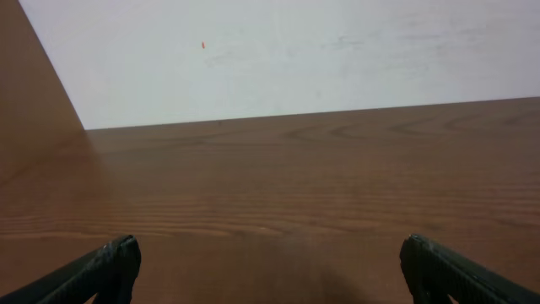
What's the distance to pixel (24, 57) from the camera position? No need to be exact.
~55 cm.
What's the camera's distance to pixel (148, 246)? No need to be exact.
~33 cm.
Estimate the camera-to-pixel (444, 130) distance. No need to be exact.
~49 cm.
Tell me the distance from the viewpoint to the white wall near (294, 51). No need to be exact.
~55 cm.
